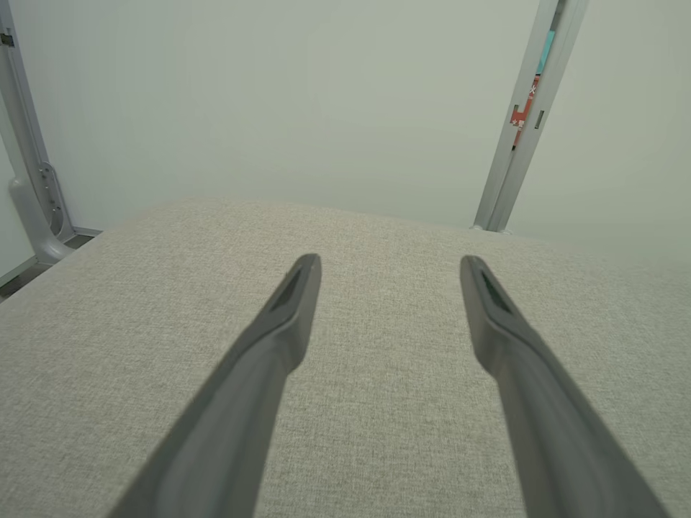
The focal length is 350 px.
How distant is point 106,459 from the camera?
192 mm

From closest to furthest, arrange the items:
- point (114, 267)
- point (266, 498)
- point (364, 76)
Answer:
point (266, 498) < point (114, 267) < point (364, 76)

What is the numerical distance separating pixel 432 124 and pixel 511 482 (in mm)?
629

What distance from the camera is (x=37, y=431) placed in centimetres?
20.3

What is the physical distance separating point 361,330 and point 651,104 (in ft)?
2.419

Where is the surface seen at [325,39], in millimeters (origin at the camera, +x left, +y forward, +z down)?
(35, 626, -400)

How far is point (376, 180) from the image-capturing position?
29.54 inches

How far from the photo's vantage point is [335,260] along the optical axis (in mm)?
351

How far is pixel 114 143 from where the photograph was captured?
2.605 ft

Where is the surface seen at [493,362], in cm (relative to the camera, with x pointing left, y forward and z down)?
(-3.4, 7.8, 2.4)

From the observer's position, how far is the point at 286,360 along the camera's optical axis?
0.266 ft

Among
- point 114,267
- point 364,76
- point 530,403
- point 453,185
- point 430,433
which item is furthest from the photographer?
point 453,185

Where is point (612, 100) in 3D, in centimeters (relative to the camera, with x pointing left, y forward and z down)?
(-50.4, 59.8, -30.2)

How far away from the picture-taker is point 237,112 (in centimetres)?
71.9

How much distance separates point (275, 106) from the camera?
702 mm

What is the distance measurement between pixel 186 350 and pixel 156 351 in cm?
1.9

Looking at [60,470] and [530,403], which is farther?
[60,470]

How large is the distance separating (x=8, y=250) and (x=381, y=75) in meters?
0.810

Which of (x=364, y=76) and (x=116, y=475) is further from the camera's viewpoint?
(x=364, y=76)

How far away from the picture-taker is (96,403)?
0.217 m

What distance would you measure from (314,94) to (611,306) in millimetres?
606

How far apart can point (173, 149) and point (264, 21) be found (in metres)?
0.332

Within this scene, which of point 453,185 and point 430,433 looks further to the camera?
point 453,185
